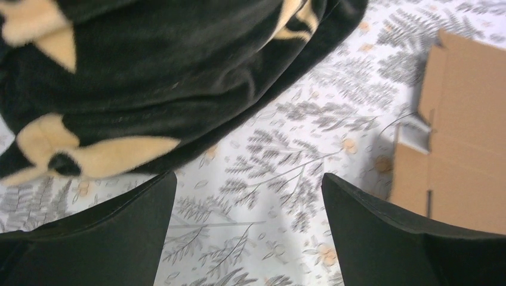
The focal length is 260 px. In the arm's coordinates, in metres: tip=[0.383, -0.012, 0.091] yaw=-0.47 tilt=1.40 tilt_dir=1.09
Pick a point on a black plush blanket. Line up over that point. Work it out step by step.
Black plush blanket: pixel (136, 77)
Spot straight below the gripper: (247, 215)
Error right in the picture ≈ -0.088 m
Error up in the picture ≈ 0.085 m
Picture right, in the arm's axes = (cos(yaw), sin(yaw)) = (cos(-0.47), sin(-0.47)) = (0.892, -0.453)
Picture up, in the arm's axes = (-sin(yaw), cos(yaw)) = (0.453, 0.892)
Move = error right × picture right + error up × picture up = -0.088 × (0.892, -0.453) + 0.085 × (0.453, 0.892) = (-0.040, 0.116) m
Target = tip + move = (0.383, -0.012) + (-0.040, 0.116) = (0.343, 0.104) m
Distance to move = √((-0.040)² + 0.116²) = 0.123 m
Already lined up (within 0.02 m)? 0.123 ≥ 0.02, so no
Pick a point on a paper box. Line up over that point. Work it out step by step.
Paper box: pixel (449, 167)
Spot straight below the gripper: (247, 215)
Error right in the picture ≈ 0.200 m
Error up in the picture ≈ 0.049 m
Picture right, in the arm's axes = (cos(yaw), sin(yaw)) = (cos(-0.47), sin(-0.47)) = (0.892, -0.453)
Picture up, in the arm's axes = (-sin(yaw), cos(yaw)) = (0.453, 0.892)
Move = error right × picture right + error up × picture up = 0.200 × (0.892, -0.453) + 0.049 × (0.453, 0.892) = (0.201, -0.047) m
Target = tip + move = (0.383, -0.012) + (0.201, -0.047) = (0.584, -0.059) m
Distance to move = √(0.201² + (-0.047)²) = 0.206 m
Already lined up (within 0.02 m)? 0.206 ≥ 0.02, so no
